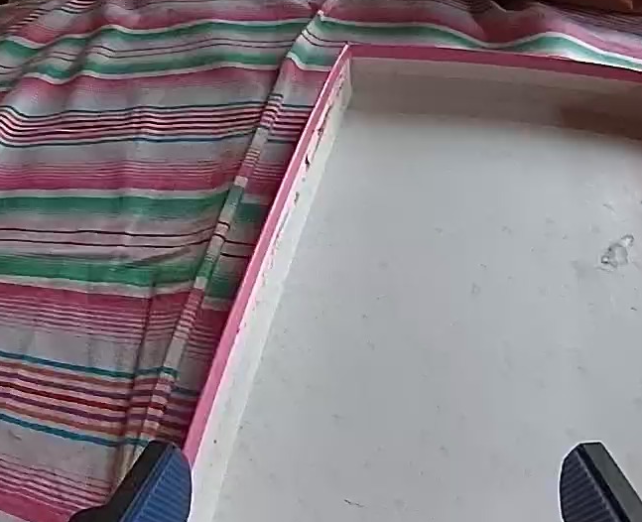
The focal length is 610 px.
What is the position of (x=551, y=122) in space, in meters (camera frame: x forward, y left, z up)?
(0.307, -0.123, 0.076)

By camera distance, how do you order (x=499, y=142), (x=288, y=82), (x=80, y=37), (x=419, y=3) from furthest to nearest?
(x=80, y=37) → (x=419, y=3) → (x=288, y=82) → (x=499, y=142)

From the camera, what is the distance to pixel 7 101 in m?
0.394

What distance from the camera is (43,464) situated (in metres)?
0.216

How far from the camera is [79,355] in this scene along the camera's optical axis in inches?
9.88

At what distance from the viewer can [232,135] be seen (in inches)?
13.01

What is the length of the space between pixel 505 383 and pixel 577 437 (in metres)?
0.034

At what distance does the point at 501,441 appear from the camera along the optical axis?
0.198 metres

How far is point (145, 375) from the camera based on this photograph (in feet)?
0.760

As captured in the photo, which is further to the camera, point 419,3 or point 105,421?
point 419,3

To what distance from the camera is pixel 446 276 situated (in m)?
0.248

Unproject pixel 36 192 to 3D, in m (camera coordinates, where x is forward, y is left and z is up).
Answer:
(0.333, 0.169, 0.041)

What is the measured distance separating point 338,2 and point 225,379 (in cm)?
32.5

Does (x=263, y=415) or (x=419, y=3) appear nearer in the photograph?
(x=263, y=415)

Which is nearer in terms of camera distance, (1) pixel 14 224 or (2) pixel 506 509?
(2) pixel 506 509

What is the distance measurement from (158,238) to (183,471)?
0.193m

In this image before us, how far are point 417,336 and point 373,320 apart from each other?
1.9 centimetres

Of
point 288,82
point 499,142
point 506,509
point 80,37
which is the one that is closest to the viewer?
point 506,509

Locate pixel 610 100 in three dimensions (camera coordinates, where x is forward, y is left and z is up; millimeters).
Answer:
(301, -157, 90)

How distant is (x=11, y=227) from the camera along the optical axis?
1.031 feet

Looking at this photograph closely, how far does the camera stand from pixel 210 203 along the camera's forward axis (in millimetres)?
296

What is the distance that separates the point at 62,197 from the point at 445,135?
0.213 metres

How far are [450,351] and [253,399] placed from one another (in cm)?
7.6
